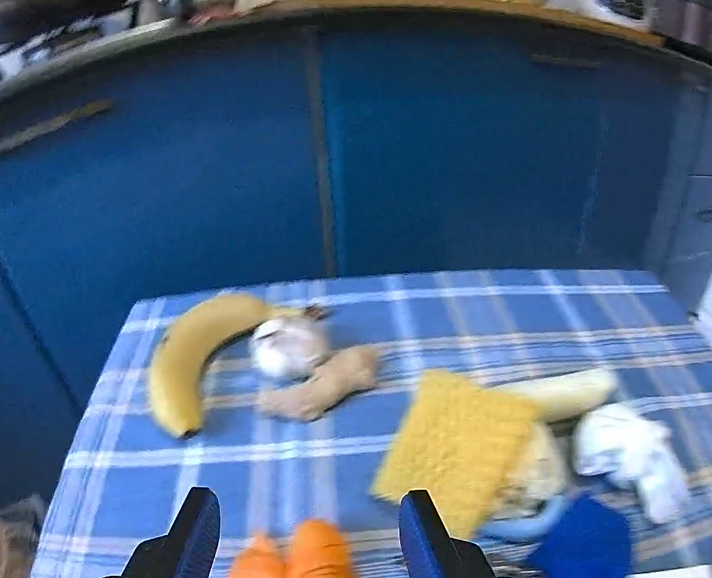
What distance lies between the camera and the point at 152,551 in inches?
3.00

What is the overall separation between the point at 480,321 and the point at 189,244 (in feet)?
1.059

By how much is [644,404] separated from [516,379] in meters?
0.107

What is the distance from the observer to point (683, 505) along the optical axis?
0.225 m

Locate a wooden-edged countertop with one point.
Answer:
(475, 7)

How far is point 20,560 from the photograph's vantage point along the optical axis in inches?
17.96

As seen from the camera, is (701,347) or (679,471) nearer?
(679,471)

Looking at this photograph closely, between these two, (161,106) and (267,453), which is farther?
(161,106)

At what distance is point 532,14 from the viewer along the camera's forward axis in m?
0.495

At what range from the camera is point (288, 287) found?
42.7 cm

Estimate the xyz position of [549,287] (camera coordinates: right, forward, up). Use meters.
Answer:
(0.185, 0.422, 0.007)

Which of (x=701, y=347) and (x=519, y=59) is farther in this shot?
(x=519, y=59)

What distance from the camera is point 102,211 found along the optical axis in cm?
43.6

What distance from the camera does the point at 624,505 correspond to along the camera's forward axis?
23.2 centimetres

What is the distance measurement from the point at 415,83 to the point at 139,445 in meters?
0.471

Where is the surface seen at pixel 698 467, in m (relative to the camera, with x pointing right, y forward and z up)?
(0.249, 0.247, -0.109)

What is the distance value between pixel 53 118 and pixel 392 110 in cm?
36.2

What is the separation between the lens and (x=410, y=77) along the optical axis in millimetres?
503
